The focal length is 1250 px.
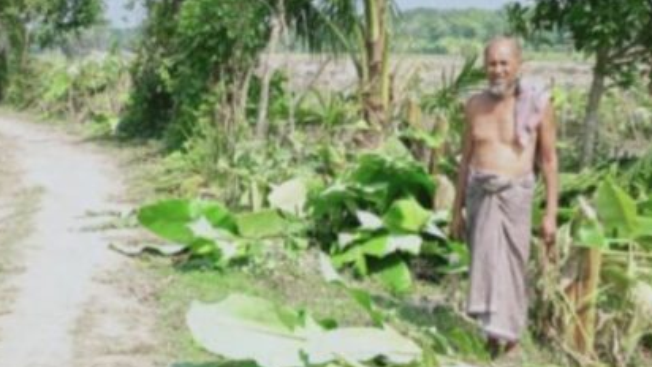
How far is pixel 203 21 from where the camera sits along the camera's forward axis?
12130 mm

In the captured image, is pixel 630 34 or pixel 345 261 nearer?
pixel 345 261

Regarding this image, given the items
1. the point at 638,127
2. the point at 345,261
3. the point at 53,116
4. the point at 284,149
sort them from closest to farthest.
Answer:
the point at 345,261 → the point at 284,149 → the point at 638,127 → the point at 53,116

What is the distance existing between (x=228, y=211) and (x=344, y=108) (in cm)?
258

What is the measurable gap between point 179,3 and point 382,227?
7.85 meters

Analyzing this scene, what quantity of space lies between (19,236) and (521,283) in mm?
3993

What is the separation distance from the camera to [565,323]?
5.39m

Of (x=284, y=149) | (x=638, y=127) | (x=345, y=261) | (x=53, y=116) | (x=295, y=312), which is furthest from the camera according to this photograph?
(x=53, y=116)

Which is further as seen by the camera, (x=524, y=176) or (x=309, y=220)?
(x=309, y=220)

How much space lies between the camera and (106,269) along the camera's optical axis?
7.04 meters

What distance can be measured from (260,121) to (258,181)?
1.75 m

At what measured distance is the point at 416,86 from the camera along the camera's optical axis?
33.4 feet

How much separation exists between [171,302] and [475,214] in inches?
69.0

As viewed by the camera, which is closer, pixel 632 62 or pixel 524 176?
pixel 524 176

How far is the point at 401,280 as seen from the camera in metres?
6.84

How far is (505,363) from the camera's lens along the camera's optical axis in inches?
205

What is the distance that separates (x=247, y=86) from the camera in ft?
38.4

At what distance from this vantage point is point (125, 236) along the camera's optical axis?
26.5 feet

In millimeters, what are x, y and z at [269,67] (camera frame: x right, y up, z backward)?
(-493, 1020, -10915)

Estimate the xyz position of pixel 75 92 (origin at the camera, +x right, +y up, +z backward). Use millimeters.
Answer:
(-3854, 1399, -19036)

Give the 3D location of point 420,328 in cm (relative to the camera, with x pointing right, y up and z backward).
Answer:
(43, -67, -575)

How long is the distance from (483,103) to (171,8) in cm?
955

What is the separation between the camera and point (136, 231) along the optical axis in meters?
8.26
